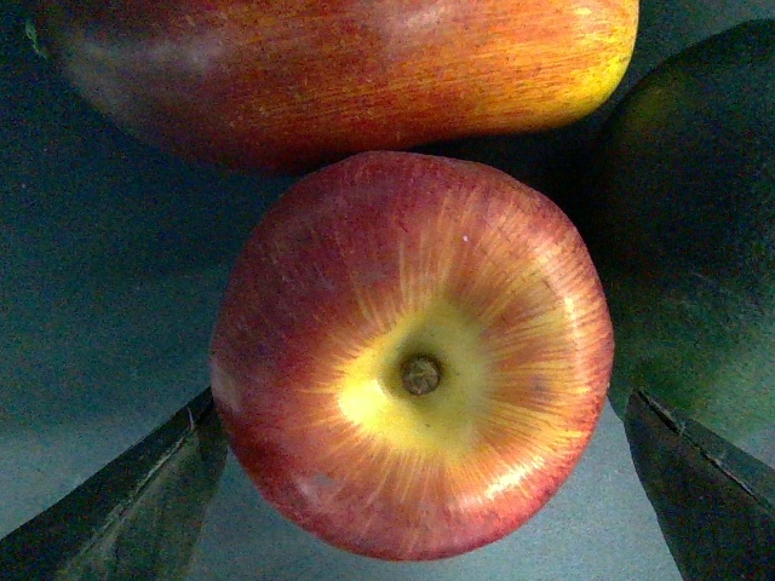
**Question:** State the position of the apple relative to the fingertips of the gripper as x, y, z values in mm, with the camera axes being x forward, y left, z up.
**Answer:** -24, 4, 13

